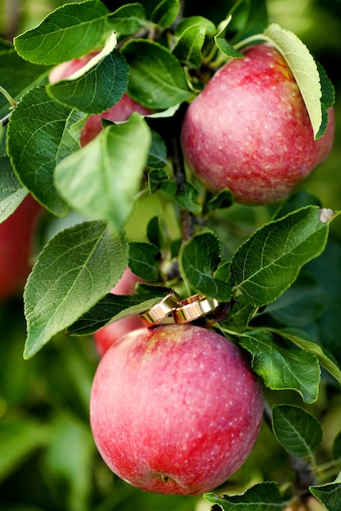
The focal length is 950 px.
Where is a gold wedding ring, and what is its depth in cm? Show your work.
Location: (194, 308)
Endpoints: (173, 316), (217, 300)
Apparent size = √((217 - 173)² + (316 - 300)²) = 47 px
Real size ≈ 2.0 cm
Depth = focal length × real size / apparent size = 950 × 2.0 / 47 = 40.4 cm
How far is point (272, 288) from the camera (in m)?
0.412
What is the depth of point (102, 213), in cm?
32.7
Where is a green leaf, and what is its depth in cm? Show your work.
Location: (71, 278)
Endpoints: (24, 355), (109, 229)
Apparent size = √((109 - 24)² + (355 - 229)²) = 152 px
Real size ≈ 6.5 cm
Depth = focal length × real size / apparent size = 950 × 6.5 / 152 = 40.6 cm
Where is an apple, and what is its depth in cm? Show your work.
Location: (175, 409)
Endpoints: (95, 378), (255, 438)
Apparent size = √((255 - 95)² + (438 - 378)²) = 171 px
Real size ≈ 7.3 cm
Depth = focal length × real size / apparent size = 950 × 7.3 / 171 = 40.6 cm
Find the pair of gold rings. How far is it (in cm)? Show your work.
Location: (178, 309)
Endpoints: (139, 317), (217, 302)
Apparent size = √((217 - 139)² + (317 - 302)²) = 79 px
Real size ≈ 3.6 cm
Depth = focal length × real size / apparent size = 950 × 3.6 / 79 = 43.3 cm
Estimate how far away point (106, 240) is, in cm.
41.8
